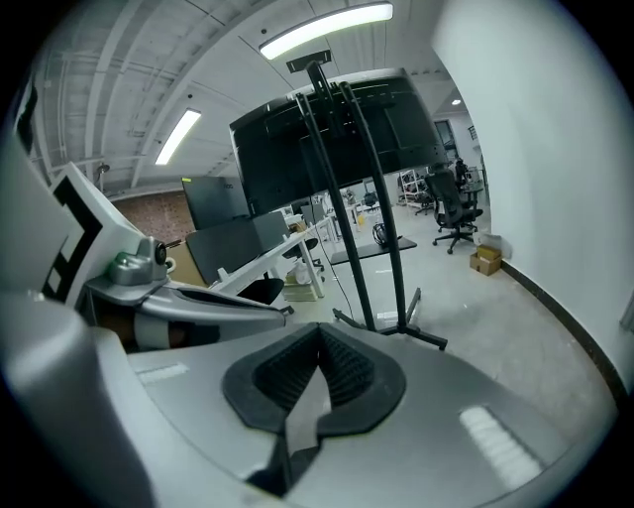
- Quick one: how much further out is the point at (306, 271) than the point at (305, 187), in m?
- about 0.79 metres
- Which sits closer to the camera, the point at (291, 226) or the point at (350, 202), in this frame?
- the point at (291, 226)
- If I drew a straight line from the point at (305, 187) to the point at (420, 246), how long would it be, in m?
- about 2.00 metres
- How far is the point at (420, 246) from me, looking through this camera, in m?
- about 1.96 metres
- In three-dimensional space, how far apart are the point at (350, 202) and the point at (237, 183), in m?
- about 3.69 metres
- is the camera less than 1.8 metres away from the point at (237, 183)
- yes
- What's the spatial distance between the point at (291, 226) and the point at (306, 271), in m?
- about 0.47 metres
